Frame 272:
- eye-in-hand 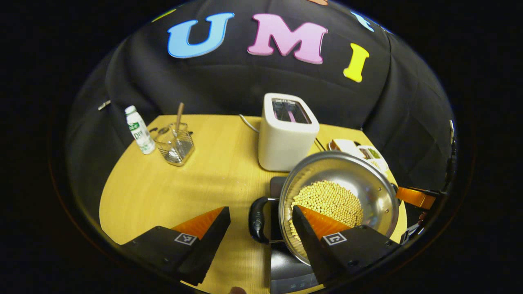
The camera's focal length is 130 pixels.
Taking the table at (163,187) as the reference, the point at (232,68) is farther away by 8.7 inches.
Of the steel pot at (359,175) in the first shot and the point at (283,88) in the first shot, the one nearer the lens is the steel pot at (359,175) in the first shot.
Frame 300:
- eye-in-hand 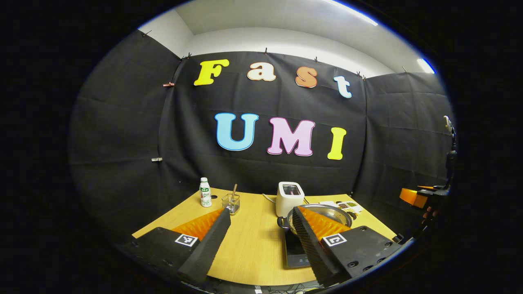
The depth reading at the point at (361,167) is 40.1 inches.
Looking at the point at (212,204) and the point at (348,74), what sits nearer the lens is the point at (212,204).
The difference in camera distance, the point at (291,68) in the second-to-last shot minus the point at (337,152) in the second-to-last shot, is 9.8 inches.
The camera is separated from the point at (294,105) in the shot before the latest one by 14.1 inches.
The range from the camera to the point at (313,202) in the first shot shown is 8.8 inches.
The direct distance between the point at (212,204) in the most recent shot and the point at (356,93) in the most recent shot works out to 63.5 inches.
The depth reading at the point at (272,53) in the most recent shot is 36.3 inches.
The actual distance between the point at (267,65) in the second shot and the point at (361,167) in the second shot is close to 54.1 inches.
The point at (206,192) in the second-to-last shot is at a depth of 11.3 inches.
